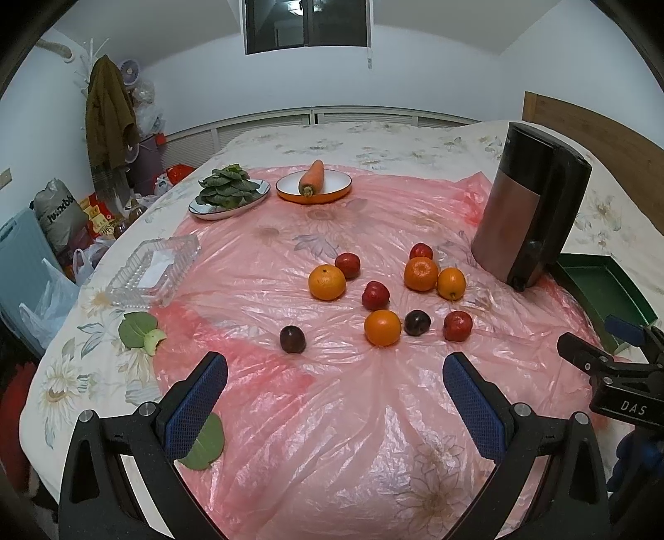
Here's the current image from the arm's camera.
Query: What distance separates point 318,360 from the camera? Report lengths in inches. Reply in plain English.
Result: Along the camera's viewing axis, point 318,360 is 9.3in out.
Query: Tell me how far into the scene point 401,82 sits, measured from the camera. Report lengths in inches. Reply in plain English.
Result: In camera coordinates, point 401,82 has a depth of 57.3in.
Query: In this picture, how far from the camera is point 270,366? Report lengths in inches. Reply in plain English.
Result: From the viewpoint of this photo, point 270,366 is 9.0in away.
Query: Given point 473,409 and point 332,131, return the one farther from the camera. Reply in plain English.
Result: Measured from the camera, the farther of point 473,409 and point 332,131 is point 332,131.
